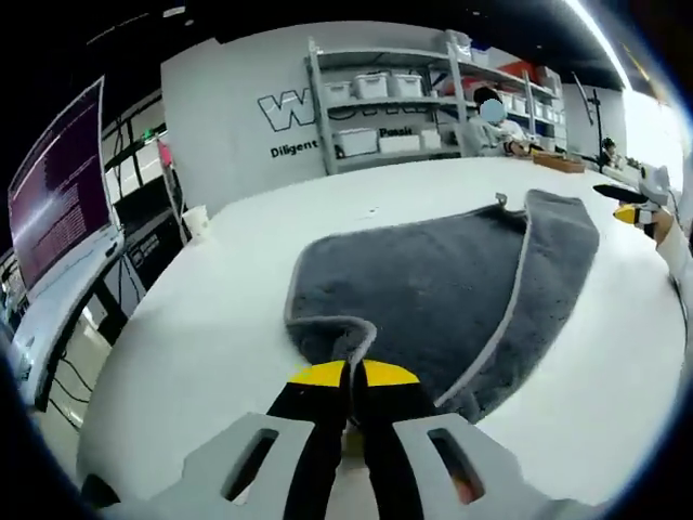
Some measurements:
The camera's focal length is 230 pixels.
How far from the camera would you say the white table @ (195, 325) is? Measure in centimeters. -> Close to 22.9 centimeters.
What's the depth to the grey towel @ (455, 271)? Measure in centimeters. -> 23.3 centimeters or so.
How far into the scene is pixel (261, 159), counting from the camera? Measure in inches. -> I'd estimate 89.4 inches.
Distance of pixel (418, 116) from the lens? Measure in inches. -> Approximately 95.6 inches.
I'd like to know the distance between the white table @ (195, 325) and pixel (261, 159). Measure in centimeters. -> 249.9 centimeters
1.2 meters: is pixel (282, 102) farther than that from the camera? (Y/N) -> Y
